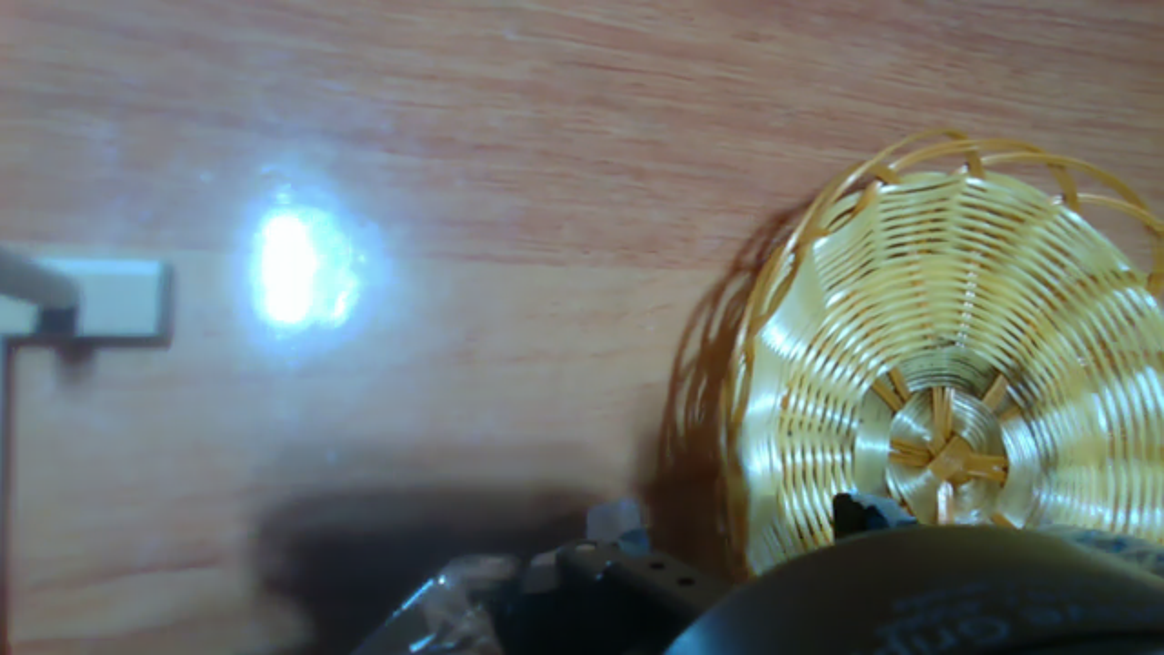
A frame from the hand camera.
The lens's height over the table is twenty-four centimetres.
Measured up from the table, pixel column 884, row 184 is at three centimetres.
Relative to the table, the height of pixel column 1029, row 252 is two centimetres.
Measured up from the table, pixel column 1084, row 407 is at two centimetres.
